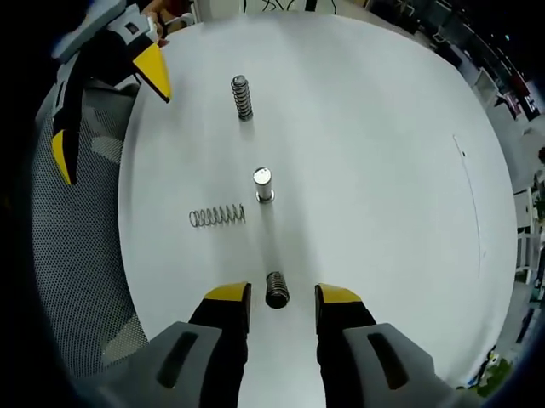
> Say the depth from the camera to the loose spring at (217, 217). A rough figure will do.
166 millimeters
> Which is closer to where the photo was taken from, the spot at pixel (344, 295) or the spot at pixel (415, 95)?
the spot at pixel (344, 295)
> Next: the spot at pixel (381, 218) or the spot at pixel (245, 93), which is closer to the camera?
the spot at pixel (245, 93)
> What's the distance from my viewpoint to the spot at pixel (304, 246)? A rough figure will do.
165 millimeters
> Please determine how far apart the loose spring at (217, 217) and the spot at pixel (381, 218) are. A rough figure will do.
170 millimeters
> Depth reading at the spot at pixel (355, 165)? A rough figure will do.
181 millimeters
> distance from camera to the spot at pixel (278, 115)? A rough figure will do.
187 millimeters
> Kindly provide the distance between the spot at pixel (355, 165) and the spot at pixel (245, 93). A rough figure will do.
135 millimeters
